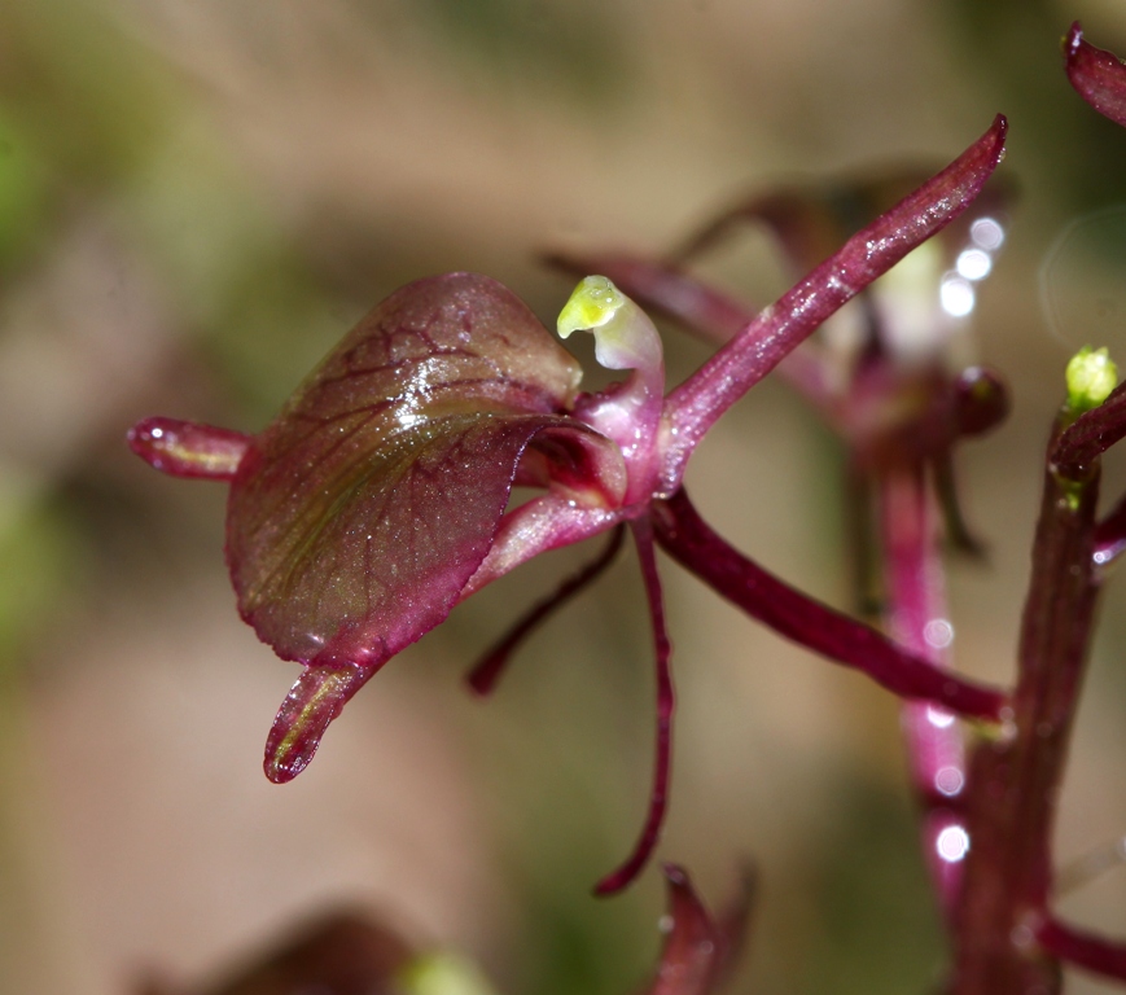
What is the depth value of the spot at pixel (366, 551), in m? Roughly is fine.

0.04 metres from the camera.

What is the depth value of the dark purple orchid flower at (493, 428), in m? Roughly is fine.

0.04 metres from the camera.

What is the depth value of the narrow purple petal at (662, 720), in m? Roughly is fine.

0.04 metres from the camera.

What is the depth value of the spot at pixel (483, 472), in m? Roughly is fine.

0.04 metres from the camera.

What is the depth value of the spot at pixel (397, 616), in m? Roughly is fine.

0.04 metres from the camera.

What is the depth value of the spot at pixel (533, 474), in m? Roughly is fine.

0.04 metres from the camera.

